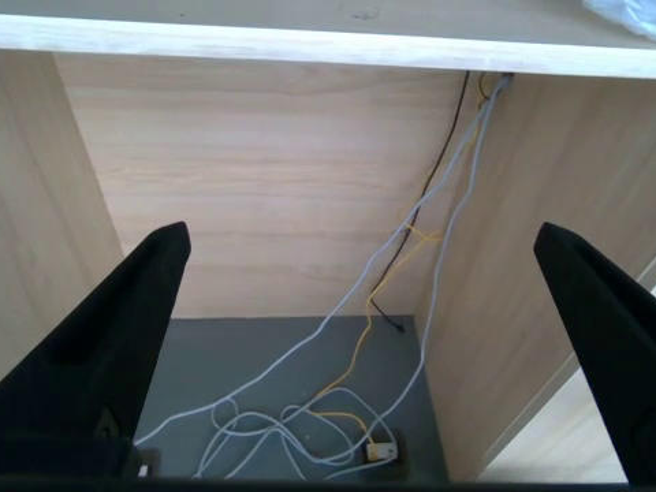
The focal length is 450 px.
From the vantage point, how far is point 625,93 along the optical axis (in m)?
0.52

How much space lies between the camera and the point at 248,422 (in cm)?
108.0

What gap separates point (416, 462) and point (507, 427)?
13.65 inches

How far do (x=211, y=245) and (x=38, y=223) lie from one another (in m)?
0.39

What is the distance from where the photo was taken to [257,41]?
0.777ft

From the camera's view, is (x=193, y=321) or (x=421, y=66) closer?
(x=421, y=66)

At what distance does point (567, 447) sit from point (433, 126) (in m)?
0.61

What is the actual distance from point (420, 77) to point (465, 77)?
0.08 meters

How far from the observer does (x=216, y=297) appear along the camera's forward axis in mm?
1195

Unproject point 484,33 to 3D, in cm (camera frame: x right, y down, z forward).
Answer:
(8.7, -11.7, 25.7)

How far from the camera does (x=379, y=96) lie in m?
0.83

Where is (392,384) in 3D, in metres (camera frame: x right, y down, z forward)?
(0.167, 0.352, 1.148)

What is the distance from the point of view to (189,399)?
1.11 meters

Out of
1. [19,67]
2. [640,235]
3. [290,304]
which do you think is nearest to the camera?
[640,235]

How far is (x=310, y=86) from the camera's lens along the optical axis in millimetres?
811

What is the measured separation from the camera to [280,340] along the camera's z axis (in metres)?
1.21

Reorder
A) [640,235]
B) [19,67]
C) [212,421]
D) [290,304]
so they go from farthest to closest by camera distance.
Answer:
1. [290,304]
2. [212,421]
3. [19,67]
4. [640,235]

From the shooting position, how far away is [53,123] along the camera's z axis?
0.76 metres

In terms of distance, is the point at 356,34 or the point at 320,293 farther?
the point at 320,293

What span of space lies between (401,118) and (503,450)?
0.61 metres

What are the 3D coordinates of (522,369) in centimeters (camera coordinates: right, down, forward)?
(30.7, 19.5, 71.2)

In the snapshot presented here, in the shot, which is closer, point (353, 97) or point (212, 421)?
point (353, 97)

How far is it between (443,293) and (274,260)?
1.322 feet
